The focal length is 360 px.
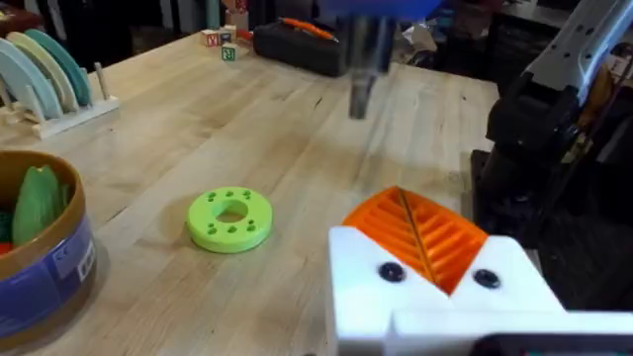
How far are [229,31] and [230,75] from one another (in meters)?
0.230

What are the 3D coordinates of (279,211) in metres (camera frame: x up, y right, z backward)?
(-0.035, -0.040, -0.421)

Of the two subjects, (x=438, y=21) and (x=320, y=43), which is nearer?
(x=320, y=43)

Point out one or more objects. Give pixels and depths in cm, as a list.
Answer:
- flat green disc (230,218): 39.9 cm
- bucket (45,282): 24.2 cm

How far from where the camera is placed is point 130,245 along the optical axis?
14.07 inches

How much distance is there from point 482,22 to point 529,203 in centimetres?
157.5

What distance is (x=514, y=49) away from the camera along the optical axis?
1482 mm

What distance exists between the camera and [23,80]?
0.455 metres

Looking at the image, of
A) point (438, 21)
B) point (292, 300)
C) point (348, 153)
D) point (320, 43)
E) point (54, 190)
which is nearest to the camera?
point (54, 190)

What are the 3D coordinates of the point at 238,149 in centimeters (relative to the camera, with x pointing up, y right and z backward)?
(4.6, -10.8, -51.9)

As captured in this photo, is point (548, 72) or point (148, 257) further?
point (548, 72)

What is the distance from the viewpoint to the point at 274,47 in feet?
2.714

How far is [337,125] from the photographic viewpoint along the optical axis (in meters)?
0.615

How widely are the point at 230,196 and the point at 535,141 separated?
335mm

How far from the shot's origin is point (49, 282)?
0.804ft

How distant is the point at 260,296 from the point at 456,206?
28.1 cm

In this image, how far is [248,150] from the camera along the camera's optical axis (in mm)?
519

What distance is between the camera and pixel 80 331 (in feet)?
0.927
